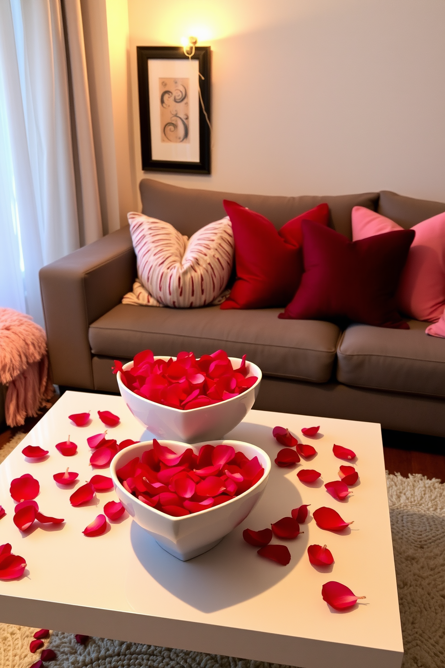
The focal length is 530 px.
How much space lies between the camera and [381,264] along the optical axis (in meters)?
2.11

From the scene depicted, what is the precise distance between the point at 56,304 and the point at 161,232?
1.89ft

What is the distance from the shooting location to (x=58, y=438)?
4.42ft

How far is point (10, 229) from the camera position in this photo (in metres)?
2.52

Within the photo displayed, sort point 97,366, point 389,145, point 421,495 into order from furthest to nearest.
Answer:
point 389,145 > point 97,366 > point 421,495

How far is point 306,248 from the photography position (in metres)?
2.23

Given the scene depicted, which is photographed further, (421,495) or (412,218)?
(412,218)

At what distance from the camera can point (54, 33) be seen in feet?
8.09

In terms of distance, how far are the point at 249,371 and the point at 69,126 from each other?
1932 millimetres

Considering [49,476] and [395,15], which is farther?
[395,15]

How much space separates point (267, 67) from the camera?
2.69 meters

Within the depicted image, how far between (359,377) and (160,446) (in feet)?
3.81

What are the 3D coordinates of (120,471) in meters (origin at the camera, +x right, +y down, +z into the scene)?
(-0.18, 0.25, 0.95)

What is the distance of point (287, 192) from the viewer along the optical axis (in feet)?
9.46

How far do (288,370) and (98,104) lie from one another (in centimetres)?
176

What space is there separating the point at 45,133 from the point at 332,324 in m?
1.64

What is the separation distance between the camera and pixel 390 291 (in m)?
2.15

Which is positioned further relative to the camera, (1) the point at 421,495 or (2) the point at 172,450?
(1) the point at 421,495

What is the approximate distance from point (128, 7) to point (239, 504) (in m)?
2.79

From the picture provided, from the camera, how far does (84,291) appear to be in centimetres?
214

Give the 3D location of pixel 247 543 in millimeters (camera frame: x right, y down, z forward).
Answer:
(48, 403, 1024)

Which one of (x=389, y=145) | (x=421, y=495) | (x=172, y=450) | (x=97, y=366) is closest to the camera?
(x=172, y=450)

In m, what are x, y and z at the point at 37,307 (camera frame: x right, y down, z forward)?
(-0.96, -0.14, 2.78)
